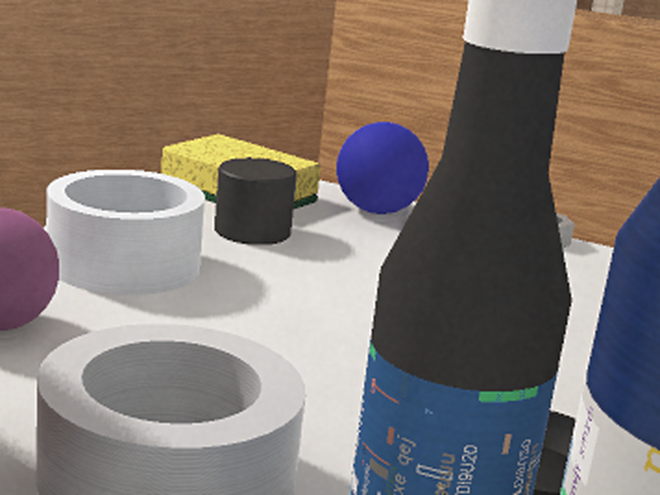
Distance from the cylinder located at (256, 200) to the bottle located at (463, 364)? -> 43.7 cm.
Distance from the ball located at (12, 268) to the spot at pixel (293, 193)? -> 25.4 cm.
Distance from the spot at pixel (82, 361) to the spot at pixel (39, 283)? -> 11.8 cm.
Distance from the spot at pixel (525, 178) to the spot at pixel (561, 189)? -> 253.7 cm.
